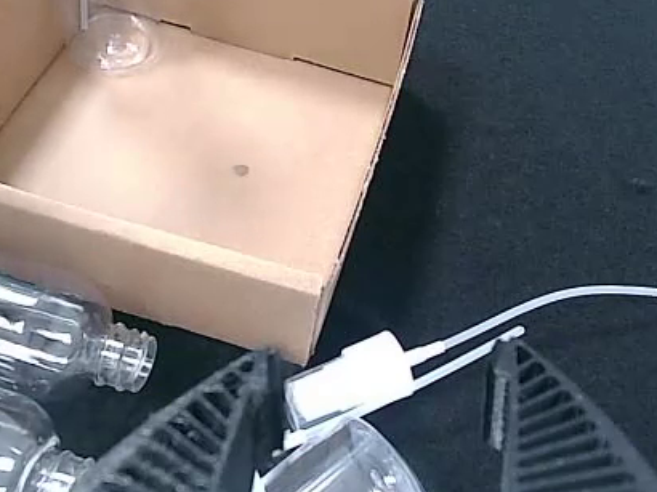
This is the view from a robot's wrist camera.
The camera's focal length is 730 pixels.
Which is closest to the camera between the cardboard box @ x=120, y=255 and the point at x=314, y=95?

The cardboard box @ x=120, y=255.

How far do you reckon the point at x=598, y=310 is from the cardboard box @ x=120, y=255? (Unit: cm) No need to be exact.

Approx. 17 cm.

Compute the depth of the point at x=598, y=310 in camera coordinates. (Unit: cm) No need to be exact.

Approx. 27 cm.

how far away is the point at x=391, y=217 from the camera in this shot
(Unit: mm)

Approx. 284 mm.

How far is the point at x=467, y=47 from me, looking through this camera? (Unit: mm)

Approx. 338 mm.

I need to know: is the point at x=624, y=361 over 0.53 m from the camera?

No.

